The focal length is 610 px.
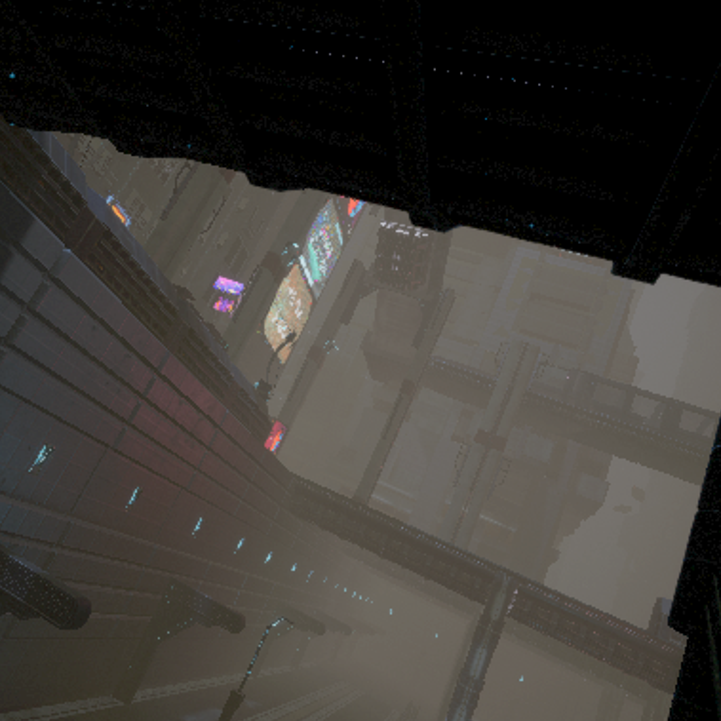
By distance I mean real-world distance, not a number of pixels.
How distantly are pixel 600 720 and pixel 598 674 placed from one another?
16622 mm

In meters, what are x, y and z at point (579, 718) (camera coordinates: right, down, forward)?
(26.94, 44.76, 80.71)

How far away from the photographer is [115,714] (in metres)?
22.0

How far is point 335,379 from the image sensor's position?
7593cm

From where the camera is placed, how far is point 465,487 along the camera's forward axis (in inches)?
1805

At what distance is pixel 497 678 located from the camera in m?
83.2

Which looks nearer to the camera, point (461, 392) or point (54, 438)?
point (54, 438)

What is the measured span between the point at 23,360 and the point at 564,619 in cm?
2895

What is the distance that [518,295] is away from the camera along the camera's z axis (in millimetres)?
67726

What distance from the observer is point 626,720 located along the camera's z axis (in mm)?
79936

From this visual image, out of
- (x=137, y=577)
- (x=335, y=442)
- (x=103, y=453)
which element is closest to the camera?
(x=103, y=453)

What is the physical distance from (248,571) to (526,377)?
84.8 ft

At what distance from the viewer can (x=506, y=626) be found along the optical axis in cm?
5074

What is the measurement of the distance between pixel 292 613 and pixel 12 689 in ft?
81.4

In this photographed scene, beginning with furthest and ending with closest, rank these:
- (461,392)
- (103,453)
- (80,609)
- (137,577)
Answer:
(461,392) → (137,577) → (103,453) → (80,609)

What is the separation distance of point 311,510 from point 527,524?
1143 inches

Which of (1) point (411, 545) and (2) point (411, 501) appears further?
(2) point (411, 501)

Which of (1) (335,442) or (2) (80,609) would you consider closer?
(2) (80,609)

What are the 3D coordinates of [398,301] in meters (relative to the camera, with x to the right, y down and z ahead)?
(2.90, -4.75, 49.60)

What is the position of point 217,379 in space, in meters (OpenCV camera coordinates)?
(-5.99, 0.80, 24.90)

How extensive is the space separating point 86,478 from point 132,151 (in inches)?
610

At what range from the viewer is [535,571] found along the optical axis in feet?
185

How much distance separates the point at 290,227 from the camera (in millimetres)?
34909
